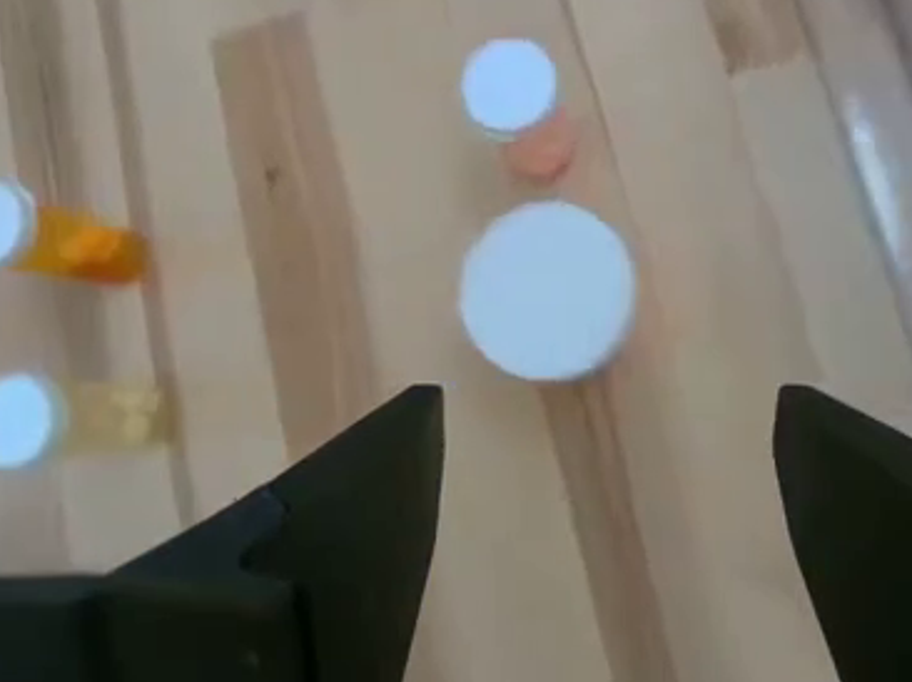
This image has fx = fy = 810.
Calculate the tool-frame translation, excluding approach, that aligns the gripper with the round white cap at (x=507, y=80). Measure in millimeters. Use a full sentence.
The in-plane displacement from the gripper axis to the round white cap at (x=507, y=80) amounts to 15 millimeters left and 28 millimeters up.
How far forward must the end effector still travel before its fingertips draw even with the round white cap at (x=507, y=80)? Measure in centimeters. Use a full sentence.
Along where the gripper points, the separation between its tips and the round white cap at (x=507, y=80) is 13.1 centimeters.
